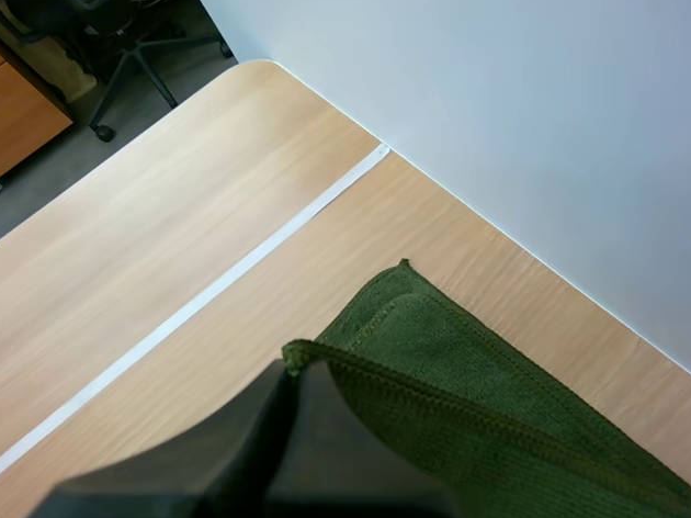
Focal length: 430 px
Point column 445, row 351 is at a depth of 9 in.
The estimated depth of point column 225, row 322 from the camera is 11 in.
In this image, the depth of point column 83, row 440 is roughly 11 in.
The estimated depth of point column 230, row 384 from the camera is 11 in.
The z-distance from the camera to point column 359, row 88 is 12 in.
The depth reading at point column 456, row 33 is 7 in.
